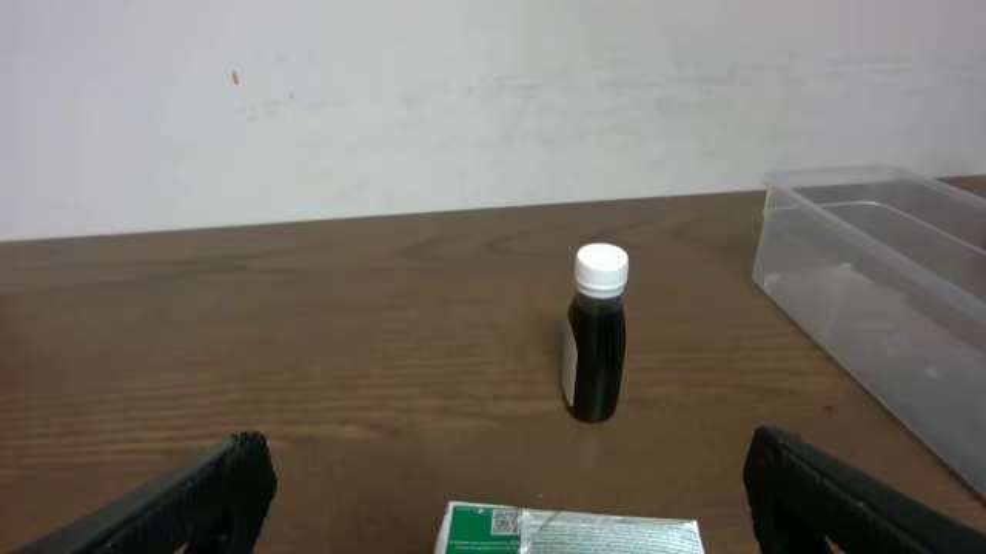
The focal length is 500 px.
<question>Drag the container at (871, 254) horizontally toward the nearest side edge of the frame. Which of its sides is at the back, left or right?</question>
<answer>left</answer>
<question>If the container at (871, 254) is the target, which direction of camera turn would worsen the aim, right or left?</question>
<answer>left</answer>
<question>Holding the gripper still, which way must the bottle at (593, 351) be shifted, right or left as the camera sees it, to end up at the gripper?</question>
<answer>left</answer>
